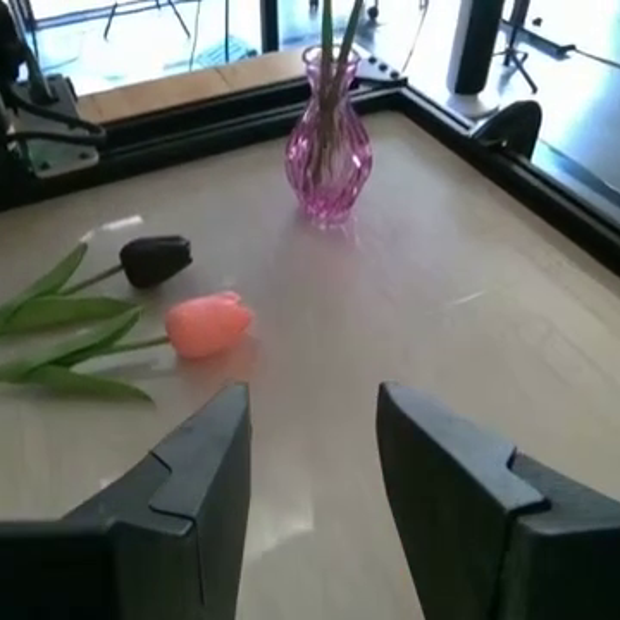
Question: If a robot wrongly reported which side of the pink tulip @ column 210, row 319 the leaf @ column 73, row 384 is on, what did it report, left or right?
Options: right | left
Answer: right

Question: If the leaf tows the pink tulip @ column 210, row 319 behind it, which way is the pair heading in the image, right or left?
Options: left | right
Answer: left

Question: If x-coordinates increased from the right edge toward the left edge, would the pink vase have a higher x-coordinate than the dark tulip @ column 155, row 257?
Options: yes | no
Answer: no

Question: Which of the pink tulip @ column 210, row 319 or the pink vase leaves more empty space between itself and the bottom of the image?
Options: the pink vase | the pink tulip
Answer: the pink vase

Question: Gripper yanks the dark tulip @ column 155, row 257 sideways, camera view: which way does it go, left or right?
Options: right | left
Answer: right

